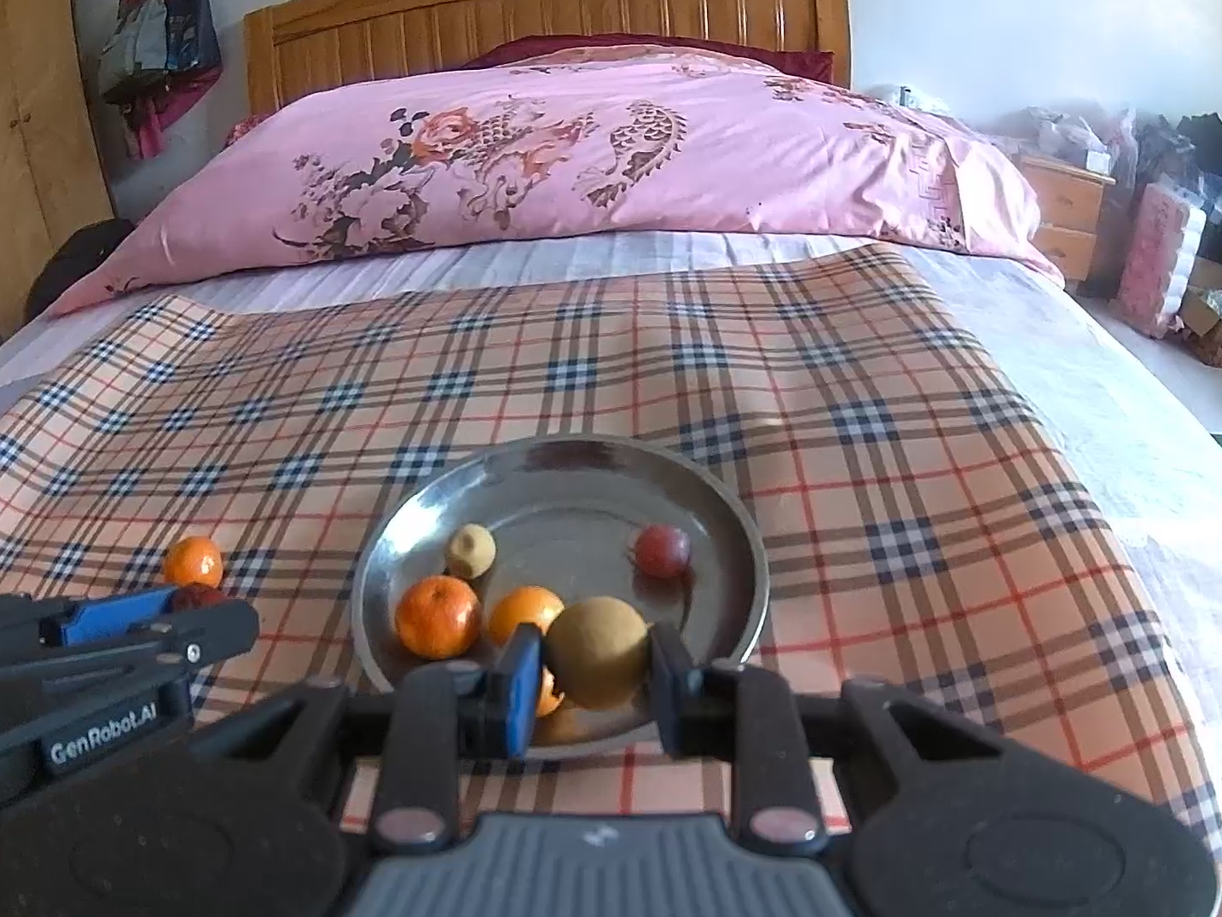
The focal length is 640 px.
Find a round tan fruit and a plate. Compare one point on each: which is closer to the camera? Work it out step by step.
Round tan fruit: pixel (600, 656), depth ≈ 12.4 cm
Plate: pixel (562, 505), depth ≈ 38.4 cm
Comparison: 12.4 < 38.4
Closer to the camera: round tan fruit
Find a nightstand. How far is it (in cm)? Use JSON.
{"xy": [1069, 194], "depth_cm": 145.0}
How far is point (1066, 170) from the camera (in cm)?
140.7
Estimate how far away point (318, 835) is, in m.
0.05
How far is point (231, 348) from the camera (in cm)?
63.7
